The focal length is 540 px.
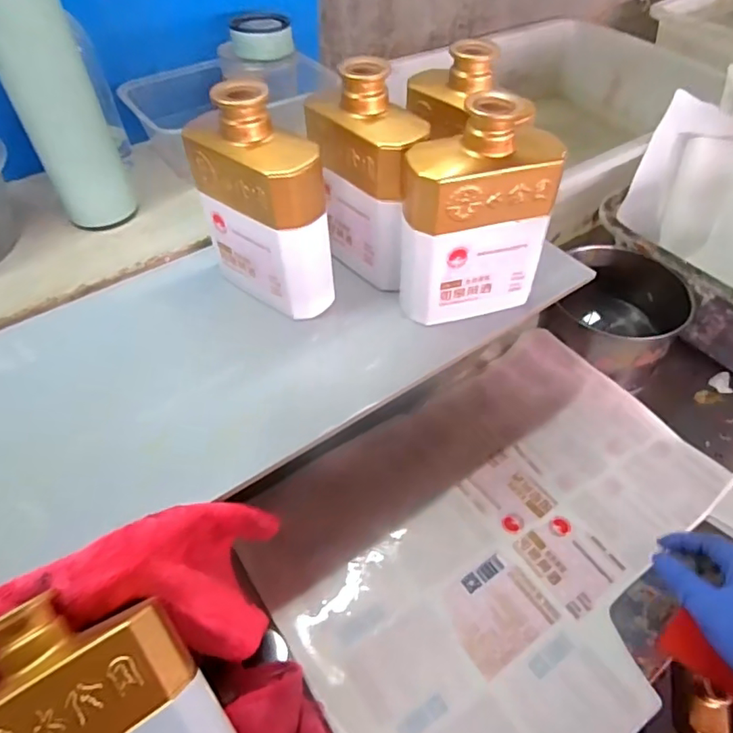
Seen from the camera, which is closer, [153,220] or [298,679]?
[298,679]

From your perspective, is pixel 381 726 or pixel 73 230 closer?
pixel 381 726

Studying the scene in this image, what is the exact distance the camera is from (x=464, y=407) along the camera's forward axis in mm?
533

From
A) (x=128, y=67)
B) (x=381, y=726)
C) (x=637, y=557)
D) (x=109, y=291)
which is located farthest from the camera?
(x=128, y=67)

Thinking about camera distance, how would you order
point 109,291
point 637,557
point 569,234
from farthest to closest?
point 569,234 → point 109,291 → point 637,557

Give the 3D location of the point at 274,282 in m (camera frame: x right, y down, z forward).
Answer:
(-0.073, -0.067, 0.433)

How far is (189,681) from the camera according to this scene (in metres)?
0.278

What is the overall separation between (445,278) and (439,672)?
28.9 cm

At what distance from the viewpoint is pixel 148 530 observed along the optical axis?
318 millimetres

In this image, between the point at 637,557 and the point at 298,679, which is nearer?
the point at 298,679

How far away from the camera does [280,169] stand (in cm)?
36.5

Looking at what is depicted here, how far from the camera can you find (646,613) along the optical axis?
0.400 meters

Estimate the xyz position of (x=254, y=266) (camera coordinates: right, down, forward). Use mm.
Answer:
(-90, -80, 440)

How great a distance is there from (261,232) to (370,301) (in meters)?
0.112

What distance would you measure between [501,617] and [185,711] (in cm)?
23.9

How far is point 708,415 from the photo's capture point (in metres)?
0.522

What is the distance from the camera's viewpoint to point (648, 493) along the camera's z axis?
0.475m

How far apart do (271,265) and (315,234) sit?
4.2 cm

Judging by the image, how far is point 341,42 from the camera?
710mm

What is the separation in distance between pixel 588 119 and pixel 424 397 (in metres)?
0.697

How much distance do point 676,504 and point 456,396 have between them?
0.217m

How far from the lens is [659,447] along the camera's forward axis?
495mm

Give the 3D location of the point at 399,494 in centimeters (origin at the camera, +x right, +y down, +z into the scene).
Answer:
(3.0, 11.4, 48.0)
